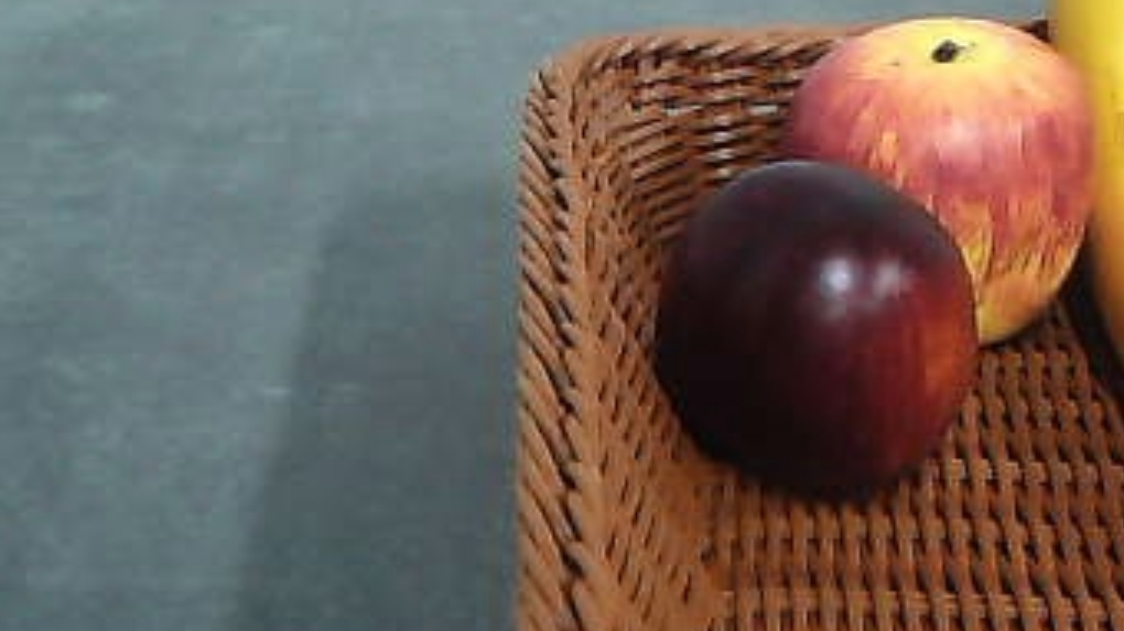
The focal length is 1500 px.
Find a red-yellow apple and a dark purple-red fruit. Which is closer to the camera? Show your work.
Red-yellow apple: pixel (970, 113), depth ≈ 32.0 cm
Dark purple-red fruit: pixel (814, 302), depth ≈ 28.6 cm
Comparison: 28.6 < 32.0
Answer: dark purple-red fruit
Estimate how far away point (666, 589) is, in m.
0.265
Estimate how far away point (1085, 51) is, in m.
0.347
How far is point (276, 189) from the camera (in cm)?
46.8
